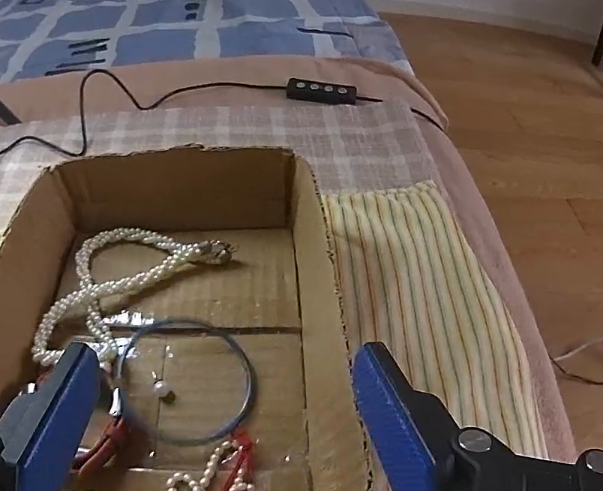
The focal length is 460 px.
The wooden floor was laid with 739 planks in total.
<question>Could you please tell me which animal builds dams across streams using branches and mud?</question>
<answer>Beavers build dams across streams using branches and mud.</answer>
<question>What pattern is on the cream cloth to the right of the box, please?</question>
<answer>Thin coloured stripes</answer>
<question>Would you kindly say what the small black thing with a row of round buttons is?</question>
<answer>It is a small inline controller on a black cable.</answer>
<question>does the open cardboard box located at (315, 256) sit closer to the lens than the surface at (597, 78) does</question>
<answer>yes</answer>
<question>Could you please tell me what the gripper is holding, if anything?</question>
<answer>The gripper doesn't appear to be holding anything; its jaws are open.</answer>
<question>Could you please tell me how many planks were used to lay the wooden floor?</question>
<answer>739 planks</answer>
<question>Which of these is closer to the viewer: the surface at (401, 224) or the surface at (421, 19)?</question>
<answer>the surface at (401, 224)</answer>
